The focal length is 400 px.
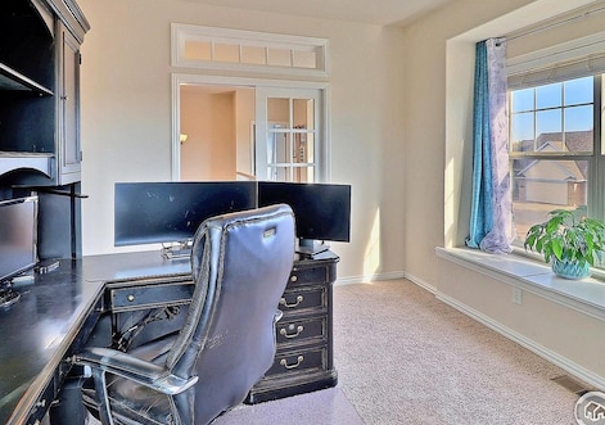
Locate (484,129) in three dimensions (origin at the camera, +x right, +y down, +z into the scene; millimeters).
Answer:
(1608, -738, 3406)

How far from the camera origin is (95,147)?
11.4 ft

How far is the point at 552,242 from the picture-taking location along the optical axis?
8.75ft

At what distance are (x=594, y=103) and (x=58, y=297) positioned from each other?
344cm

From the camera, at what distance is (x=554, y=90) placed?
3.00 m

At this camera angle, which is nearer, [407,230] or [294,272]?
[294,272]

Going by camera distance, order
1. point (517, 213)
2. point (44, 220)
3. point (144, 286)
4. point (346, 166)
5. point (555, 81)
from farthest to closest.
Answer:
point (346, 166)
point (517, 213)
point (555, 81)
point (44, 220)
point (144, 286)

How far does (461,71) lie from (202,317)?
3326 millimetres

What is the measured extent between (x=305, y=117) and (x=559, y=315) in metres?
2.80

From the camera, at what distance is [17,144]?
2031 millimetres

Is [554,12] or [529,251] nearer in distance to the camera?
[554,12]

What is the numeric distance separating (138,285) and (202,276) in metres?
0.87

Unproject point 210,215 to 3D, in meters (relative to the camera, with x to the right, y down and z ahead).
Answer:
(-0.57, 0.01, 2.52)

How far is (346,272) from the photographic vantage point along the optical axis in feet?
14.3

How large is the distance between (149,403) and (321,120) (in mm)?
3208

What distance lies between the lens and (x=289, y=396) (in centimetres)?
234

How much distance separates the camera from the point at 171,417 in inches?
56.6

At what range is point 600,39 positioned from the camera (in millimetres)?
2496

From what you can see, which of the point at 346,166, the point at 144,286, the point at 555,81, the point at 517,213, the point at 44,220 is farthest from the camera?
the point at 346,166

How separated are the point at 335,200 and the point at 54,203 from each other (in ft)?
5.43

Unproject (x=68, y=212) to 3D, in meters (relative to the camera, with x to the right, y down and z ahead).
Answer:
(-1.38, -0.01, 2.44)

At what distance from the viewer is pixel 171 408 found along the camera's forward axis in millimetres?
1418

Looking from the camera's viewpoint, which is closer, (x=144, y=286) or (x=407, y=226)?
(x=144, y=286)
